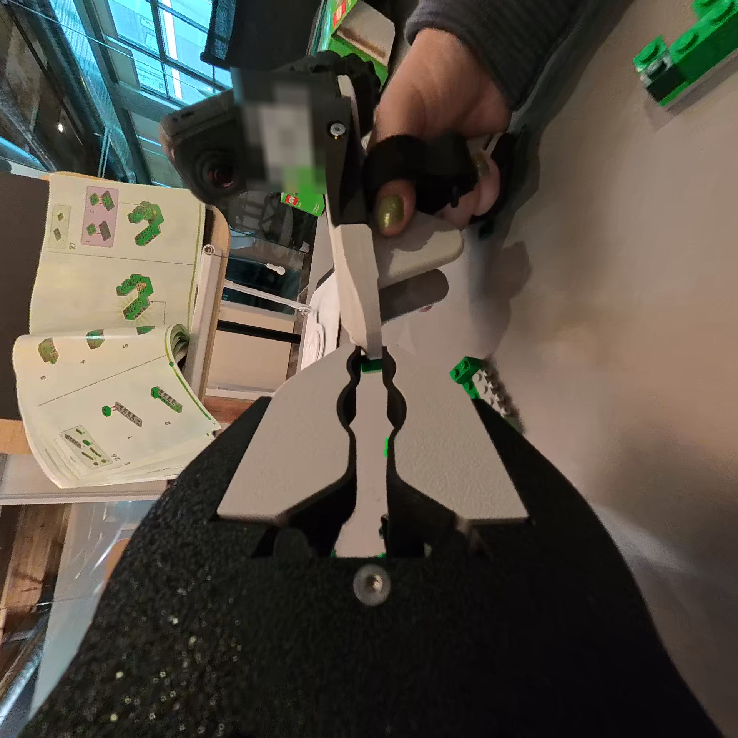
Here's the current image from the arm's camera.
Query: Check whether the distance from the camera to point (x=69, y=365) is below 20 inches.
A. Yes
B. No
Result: A
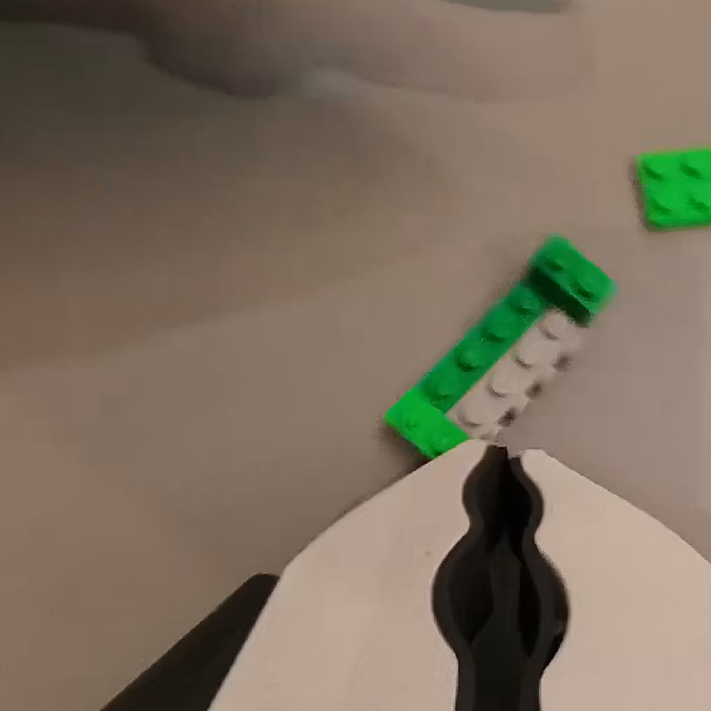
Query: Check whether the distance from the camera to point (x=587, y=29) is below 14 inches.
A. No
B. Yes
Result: B
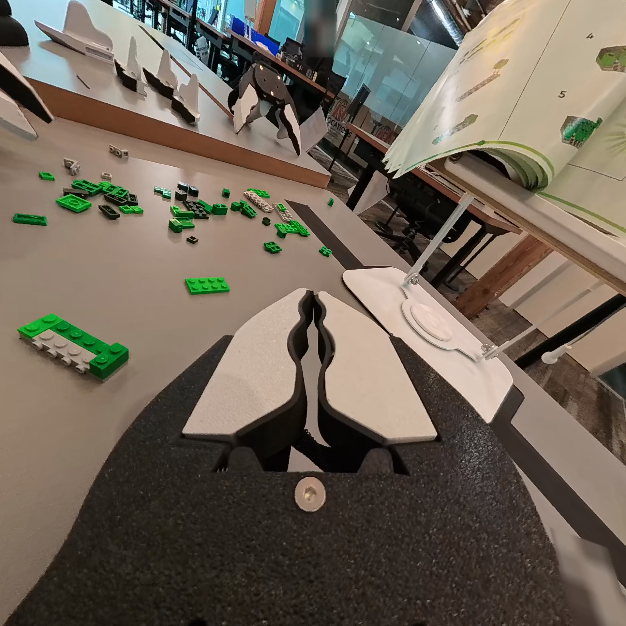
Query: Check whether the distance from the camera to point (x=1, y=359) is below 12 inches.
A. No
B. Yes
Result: B
